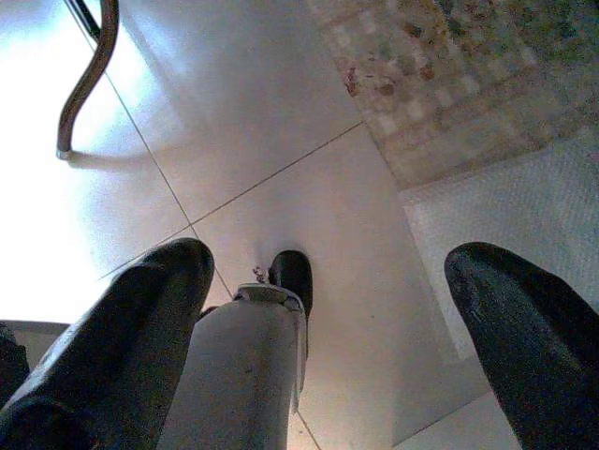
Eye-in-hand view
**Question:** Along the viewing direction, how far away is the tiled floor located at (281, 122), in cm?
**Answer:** 63.2 centimeters or so.

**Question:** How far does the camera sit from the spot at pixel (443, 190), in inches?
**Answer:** Maybe 24.6 inches.

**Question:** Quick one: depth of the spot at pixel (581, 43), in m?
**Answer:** Approximately 0.624 meters.

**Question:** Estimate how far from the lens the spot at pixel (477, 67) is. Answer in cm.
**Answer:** I'd estimate 63.1 centimeters.

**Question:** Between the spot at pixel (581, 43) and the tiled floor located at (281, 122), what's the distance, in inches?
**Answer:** Just about 20.3 inches.

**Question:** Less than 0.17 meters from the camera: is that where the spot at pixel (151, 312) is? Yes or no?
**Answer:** yes

